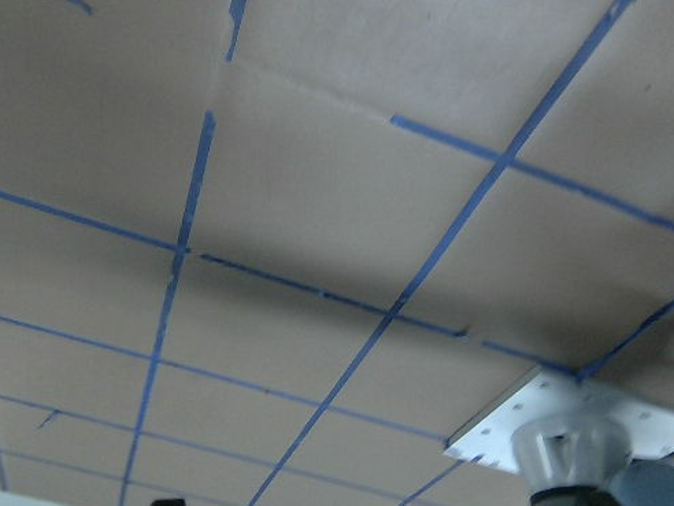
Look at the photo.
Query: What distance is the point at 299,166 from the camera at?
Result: 56.8 centimeters
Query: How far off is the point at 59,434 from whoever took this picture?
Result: 105.1 centimeters
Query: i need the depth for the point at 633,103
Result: 49.0 centimeters
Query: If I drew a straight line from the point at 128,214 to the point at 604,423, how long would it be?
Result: 61.6 centimeters
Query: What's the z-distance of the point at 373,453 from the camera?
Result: 99.2 centimeters
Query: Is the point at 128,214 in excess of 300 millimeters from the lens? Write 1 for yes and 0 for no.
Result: 1
